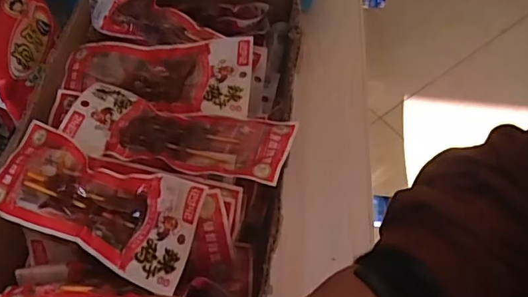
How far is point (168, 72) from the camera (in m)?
0.501
